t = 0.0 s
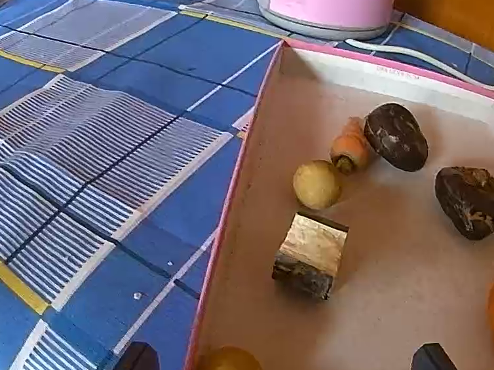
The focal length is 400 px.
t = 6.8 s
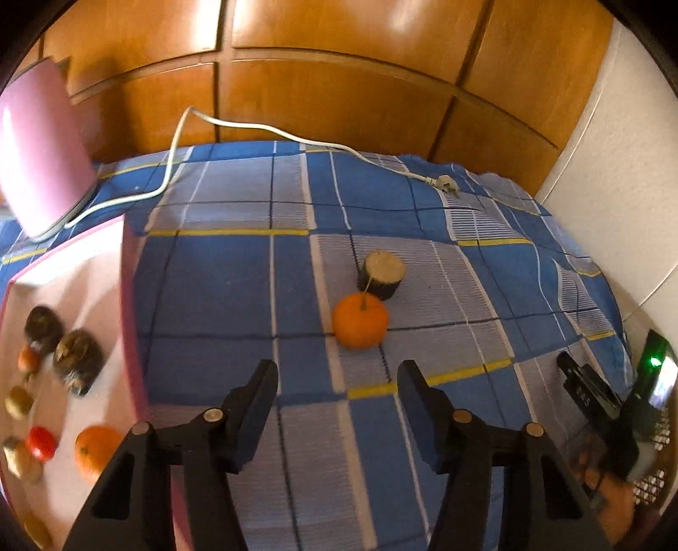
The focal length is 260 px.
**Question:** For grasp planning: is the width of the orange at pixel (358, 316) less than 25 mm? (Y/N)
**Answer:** N.

